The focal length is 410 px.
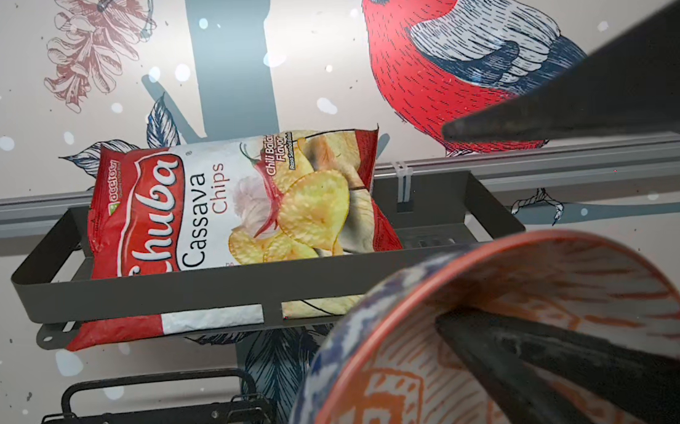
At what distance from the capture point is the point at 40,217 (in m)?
0.391

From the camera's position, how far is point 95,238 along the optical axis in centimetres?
34.5

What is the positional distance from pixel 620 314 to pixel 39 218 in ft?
1.540

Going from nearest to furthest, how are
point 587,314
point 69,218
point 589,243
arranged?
point 589,243, point 587,314, point 69,218

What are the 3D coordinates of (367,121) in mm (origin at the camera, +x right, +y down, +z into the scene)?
(27, -96, 480)

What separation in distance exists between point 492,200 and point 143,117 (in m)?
0.371

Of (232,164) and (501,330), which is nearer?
(501,330)

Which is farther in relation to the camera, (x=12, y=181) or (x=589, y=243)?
(x=12, y=181)

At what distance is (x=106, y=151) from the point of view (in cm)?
38.0

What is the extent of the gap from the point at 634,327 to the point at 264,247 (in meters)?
0.248

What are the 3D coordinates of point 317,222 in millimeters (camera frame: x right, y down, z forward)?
(-21, 8, 346)

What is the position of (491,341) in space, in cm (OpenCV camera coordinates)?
(3.6, 3.0, 10.7)

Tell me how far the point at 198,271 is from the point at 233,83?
0.240 meters

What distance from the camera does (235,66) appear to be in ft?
1.497

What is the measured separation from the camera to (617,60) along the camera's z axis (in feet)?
0.215

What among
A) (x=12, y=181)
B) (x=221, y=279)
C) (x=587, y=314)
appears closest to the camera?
(x=587, y=314)

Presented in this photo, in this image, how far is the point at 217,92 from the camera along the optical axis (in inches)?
17.97

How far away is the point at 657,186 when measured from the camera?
0.516m

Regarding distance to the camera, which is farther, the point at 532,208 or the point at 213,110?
the point at 532,208

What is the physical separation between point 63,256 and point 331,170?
0.863 feet

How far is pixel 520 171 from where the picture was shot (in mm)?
449

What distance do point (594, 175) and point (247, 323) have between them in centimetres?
37.1

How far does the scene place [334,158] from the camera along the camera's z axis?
360 millimetres
